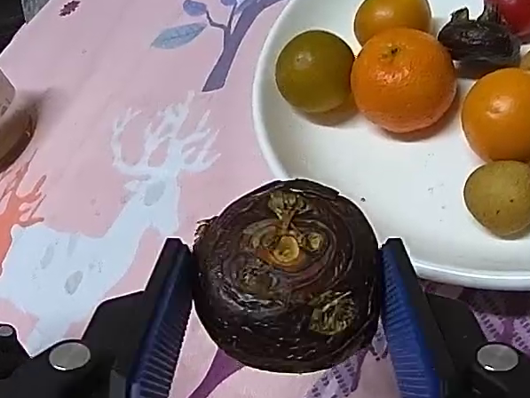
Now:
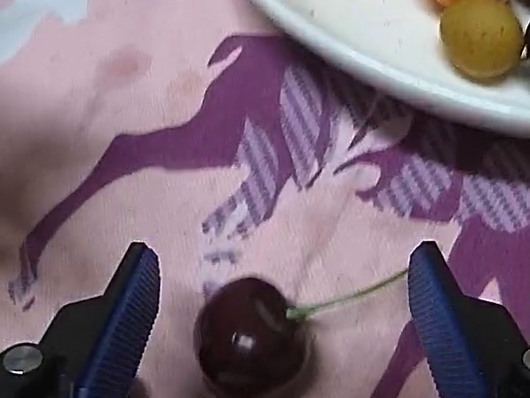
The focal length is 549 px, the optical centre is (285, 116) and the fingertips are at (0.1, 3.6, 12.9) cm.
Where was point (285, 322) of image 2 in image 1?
out of view
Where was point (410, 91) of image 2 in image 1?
[455, 279]
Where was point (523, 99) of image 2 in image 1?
out of view
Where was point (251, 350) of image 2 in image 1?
out of view
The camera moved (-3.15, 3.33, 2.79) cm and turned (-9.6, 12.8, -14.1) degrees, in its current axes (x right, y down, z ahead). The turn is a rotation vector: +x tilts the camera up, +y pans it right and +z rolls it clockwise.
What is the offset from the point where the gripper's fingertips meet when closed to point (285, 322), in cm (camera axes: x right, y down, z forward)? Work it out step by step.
Same point in image 1: out of view, so can't triangulate
Estimated depth ≈ 12.0 cm
Right of the camera ≈ 0.0 cm
Down from the camera ≈ 4.7 cm
Offset = (right, down, depth) - fingertips = (0.0, 4.7, 12.0) - (0.1, 3.6, 12.9) = (-0.1, 1.1, -0.9) cm
Between the fingers? yes
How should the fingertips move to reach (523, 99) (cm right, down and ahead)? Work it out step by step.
Same point in image 1: out of view, so can't triangulate
Estimated depth ≈ 16.6 cm
Right of the camera ≈ 7.7 cm
Down from the camera ≈ -0.6 cm
Offset = (right, down, depth) - fingertips = (7.7, -0.6, 16.6) - (0.1, 3.6, 12.9) = (7.6, -4.2, 3.7) cm
Between the fingers? no
